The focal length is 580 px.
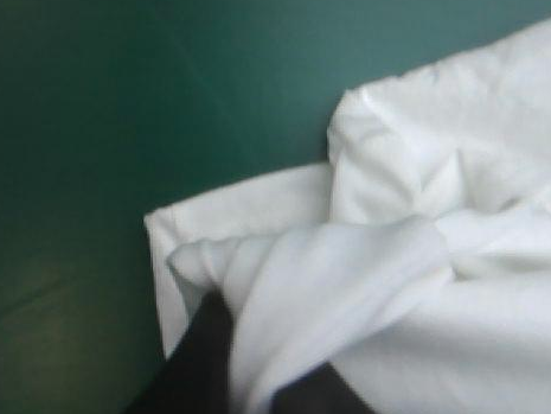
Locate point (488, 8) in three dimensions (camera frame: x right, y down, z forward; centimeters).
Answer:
(7.4, -6.9, 20.6)

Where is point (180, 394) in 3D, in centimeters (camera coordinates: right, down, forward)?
(-1.3, 2.5, 8.0)

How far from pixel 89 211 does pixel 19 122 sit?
43 millimetres

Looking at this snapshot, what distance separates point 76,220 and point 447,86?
5.53 inches

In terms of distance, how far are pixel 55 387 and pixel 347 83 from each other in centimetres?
15.4

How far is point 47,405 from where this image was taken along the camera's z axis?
8.59 inches

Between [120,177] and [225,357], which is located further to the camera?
[120,177]

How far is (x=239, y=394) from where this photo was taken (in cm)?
8.9

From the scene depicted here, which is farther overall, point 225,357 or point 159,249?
point 159,249

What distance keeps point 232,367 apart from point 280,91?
0.450ft

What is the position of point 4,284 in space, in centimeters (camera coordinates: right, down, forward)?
(-10.2, 2.9, 21.8)

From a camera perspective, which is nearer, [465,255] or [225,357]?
[225,357]

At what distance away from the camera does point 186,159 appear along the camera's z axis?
214mm

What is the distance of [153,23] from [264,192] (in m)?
0.075

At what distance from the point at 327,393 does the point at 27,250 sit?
16.9 cm

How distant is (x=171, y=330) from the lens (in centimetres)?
20.5

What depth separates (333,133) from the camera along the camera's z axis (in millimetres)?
201

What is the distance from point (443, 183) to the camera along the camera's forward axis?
0.642ft

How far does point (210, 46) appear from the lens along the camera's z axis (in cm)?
21.2

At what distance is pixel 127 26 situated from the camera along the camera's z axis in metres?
0.213

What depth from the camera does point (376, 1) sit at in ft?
0.682
